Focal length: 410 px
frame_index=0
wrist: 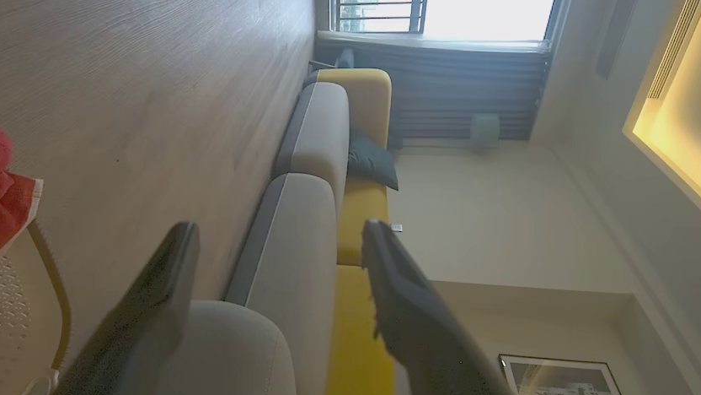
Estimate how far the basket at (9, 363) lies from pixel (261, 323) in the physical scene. 43.4 cm
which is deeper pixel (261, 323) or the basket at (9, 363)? pixel (261, 323)
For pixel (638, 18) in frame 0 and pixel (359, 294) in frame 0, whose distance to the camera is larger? pixel (638, 18) in frame 0
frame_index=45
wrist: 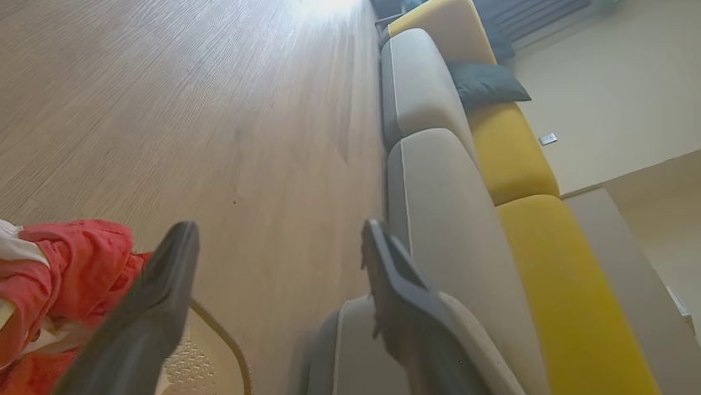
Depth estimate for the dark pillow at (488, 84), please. 268.6 cm
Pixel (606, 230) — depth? 214.8 cm
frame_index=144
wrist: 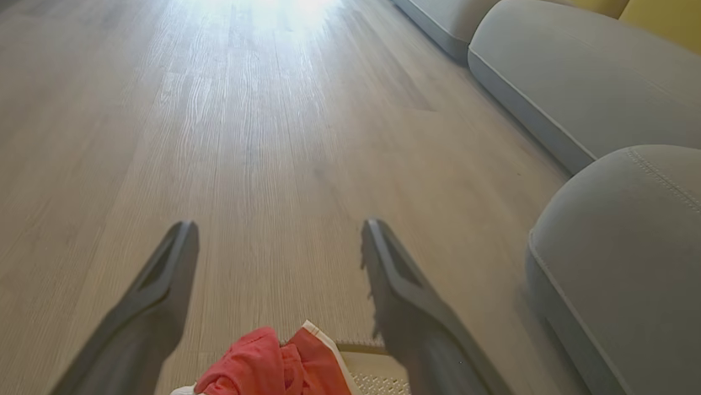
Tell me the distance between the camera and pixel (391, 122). 129.1 cm
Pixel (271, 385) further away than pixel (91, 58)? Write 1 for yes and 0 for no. 0
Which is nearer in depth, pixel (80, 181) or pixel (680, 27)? pixel (80, 181)
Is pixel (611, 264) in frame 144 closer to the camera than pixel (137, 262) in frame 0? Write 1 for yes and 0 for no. 1
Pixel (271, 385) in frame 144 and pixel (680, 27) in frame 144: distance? 182.5 cm
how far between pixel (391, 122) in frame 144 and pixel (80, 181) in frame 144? 87.5 cm
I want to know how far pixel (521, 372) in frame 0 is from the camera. 264.7 cm
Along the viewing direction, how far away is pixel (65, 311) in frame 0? 42.6 cm
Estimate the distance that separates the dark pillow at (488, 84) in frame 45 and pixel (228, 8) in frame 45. 197.5 cm
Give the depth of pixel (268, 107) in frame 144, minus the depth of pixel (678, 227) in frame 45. -118.6 cm
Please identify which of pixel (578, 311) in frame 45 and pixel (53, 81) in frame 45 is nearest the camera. pixel (53, 81) in frame 45
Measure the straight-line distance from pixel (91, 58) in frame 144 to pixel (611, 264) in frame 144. 135.8 cm
